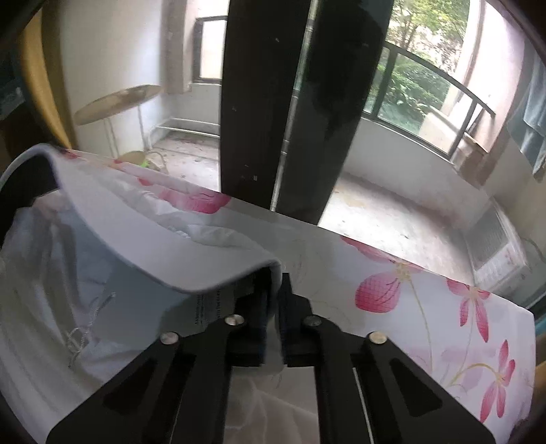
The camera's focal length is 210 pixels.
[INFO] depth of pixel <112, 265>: 13.0 centimetres.
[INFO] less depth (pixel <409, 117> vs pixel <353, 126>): Pixel <353, 126>.
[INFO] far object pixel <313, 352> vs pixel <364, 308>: Pixel <364, 308>.
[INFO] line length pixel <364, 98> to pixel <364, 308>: 17.4 centimetres.
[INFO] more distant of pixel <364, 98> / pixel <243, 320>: Pixel <364, 98>.
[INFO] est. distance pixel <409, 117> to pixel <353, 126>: 153.7 centimetres.
